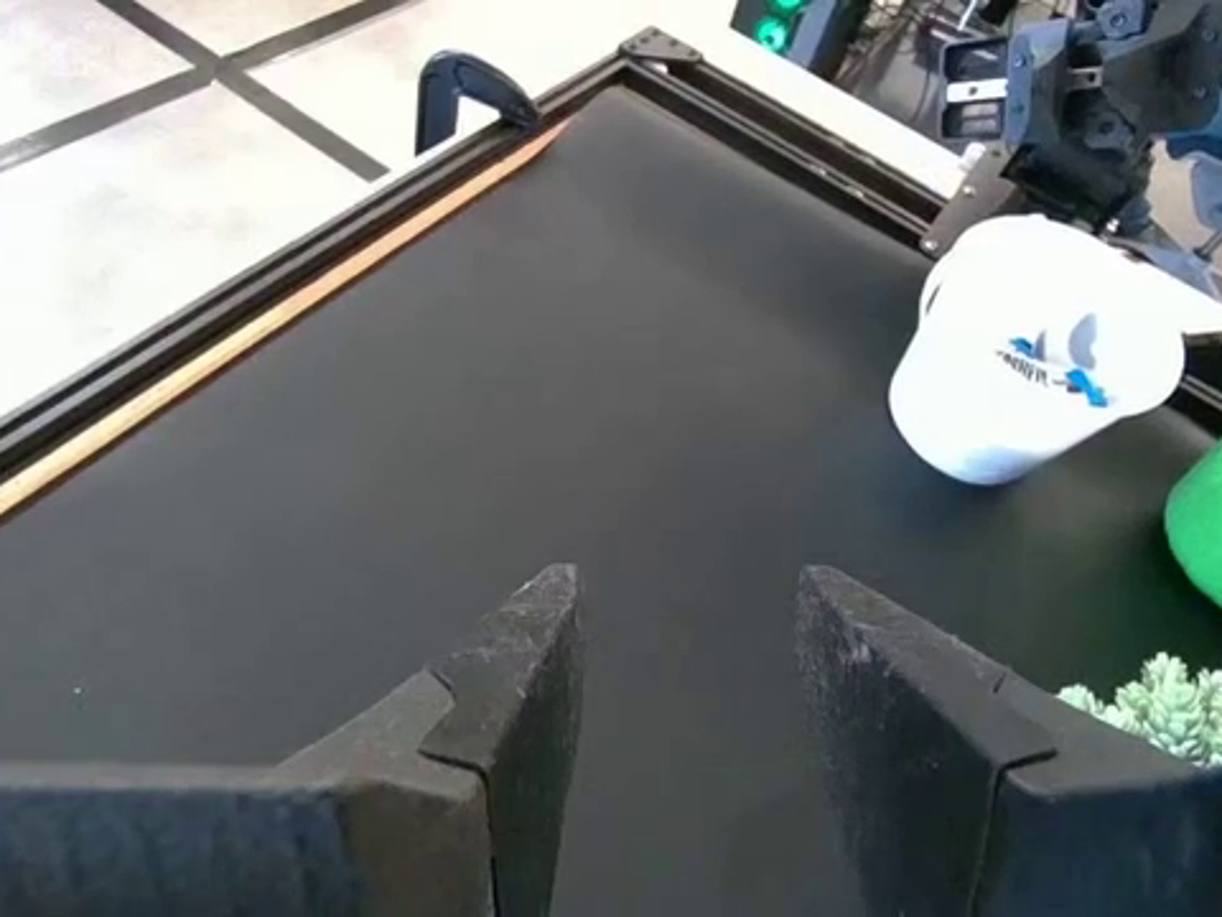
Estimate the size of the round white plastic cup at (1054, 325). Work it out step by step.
Actual size ≈ 16.4 cm
Edges: (997, 482), (1087, 236)
Apparent size = √((1087 - 997)² + (482 - 236)²) = 262 px
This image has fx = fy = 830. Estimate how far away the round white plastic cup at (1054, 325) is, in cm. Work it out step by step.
Distance from the camera = focal length × actual size / apparent size = 830 × 16.4 / 262 = 52.0 cm
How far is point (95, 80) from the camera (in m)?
1.874
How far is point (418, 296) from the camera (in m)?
0.540
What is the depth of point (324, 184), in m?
1.841
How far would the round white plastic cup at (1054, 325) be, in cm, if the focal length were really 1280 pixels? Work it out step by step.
Distance from the camera = focal length × actual size / apparent size = 1280 × 16.4 / 262 = 80.1 cm
